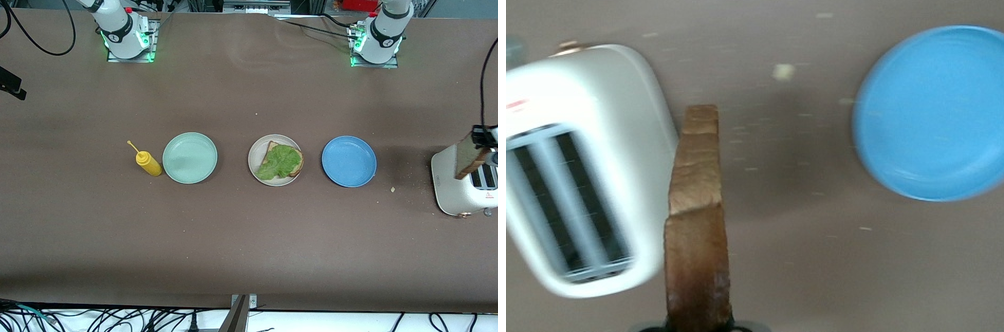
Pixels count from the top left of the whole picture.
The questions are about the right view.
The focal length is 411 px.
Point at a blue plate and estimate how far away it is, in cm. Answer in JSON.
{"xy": [954, 113], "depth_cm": 46.5}
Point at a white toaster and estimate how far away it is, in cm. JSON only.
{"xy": [566, 198], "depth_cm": 36.1}
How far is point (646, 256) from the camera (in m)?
0.37
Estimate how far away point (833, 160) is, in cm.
49.8
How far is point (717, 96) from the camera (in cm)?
48.4
